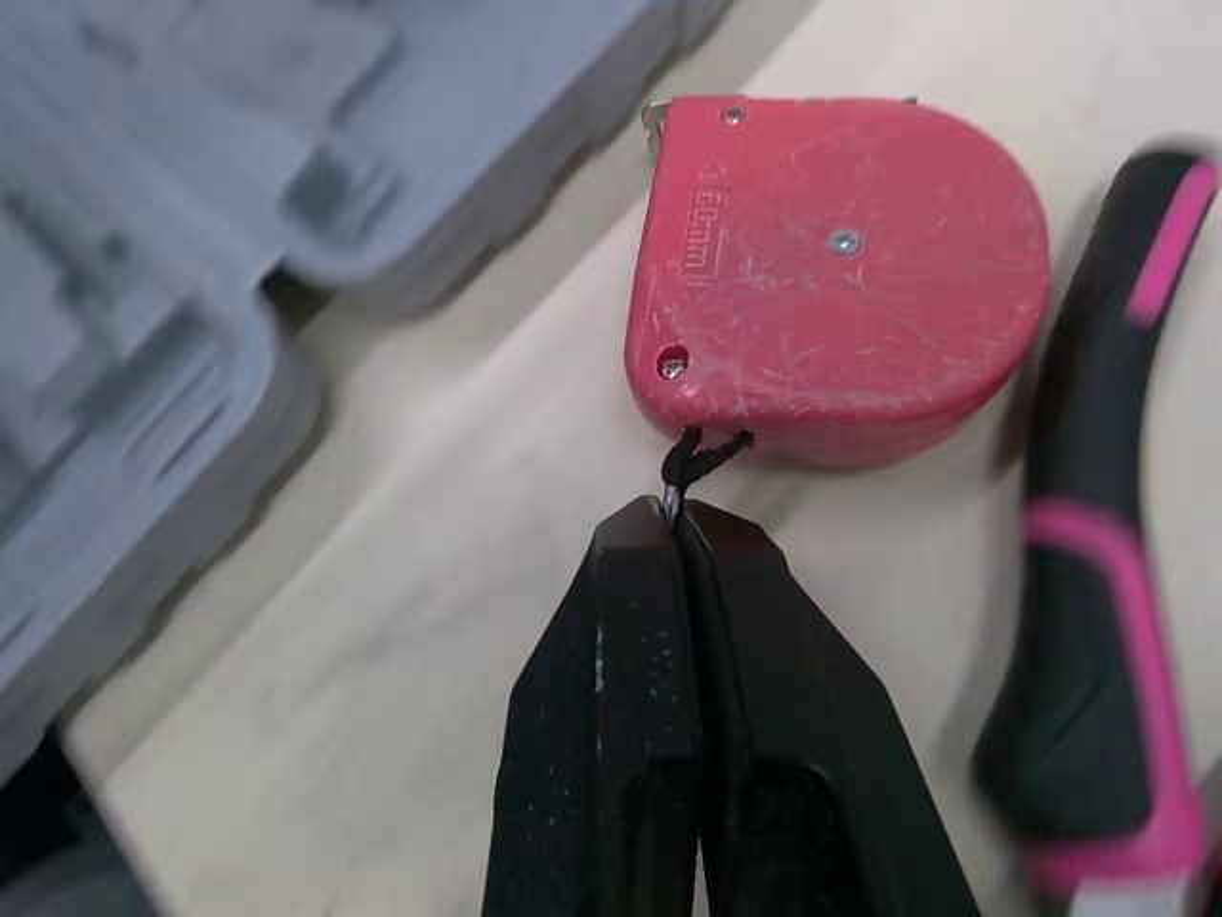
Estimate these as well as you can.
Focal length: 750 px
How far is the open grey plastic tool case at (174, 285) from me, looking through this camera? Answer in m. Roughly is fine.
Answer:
0.13
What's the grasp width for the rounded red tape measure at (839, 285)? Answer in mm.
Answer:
56
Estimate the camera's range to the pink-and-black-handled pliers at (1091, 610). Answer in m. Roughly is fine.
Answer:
0.09
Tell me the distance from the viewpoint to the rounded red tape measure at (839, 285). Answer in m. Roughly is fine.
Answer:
0.10
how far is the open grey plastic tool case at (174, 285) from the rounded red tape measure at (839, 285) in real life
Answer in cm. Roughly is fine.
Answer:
11
